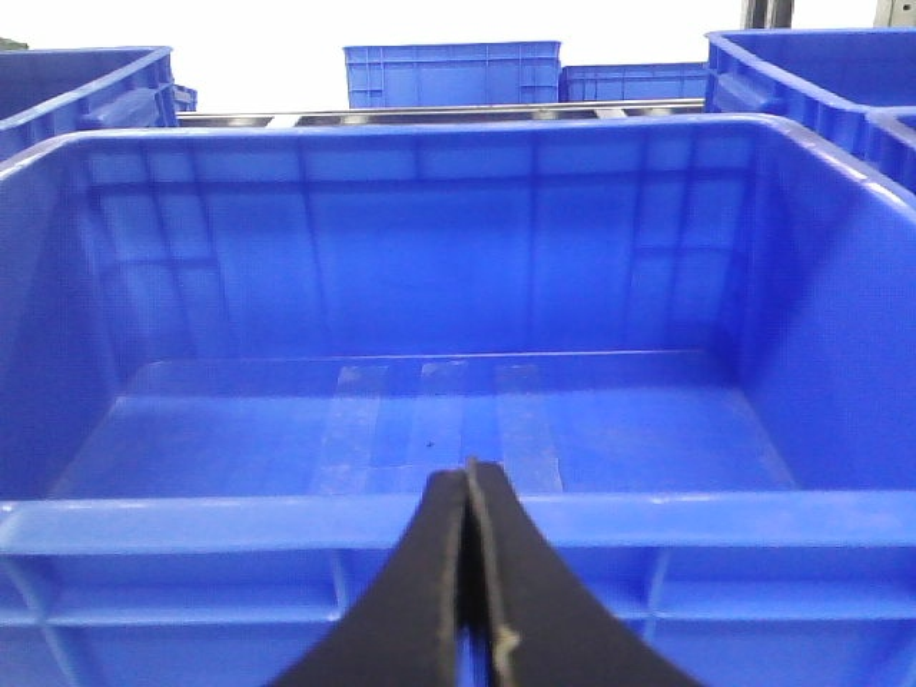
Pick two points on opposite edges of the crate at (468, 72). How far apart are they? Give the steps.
Actual size: about 35.9 cm
Edges: (348, 77), (559, 72)
Size in the image = sqrt((559 - 348)^2 + (77 - 72)^2) = 211 px
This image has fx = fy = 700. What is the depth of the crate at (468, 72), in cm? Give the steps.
Depth = focal length * actual size / size in the image = 700 * 35.9 / 211 = 119.1 cm
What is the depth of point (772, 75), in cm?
50.5
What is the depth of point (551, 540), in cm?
13.8
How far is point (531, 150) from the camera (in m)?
0.40
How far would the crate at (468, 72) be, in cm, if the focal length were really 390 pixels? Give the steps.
Depth = focal length * actual size / size in the image = 390 * 35.9 / 211 = 66.4 cm
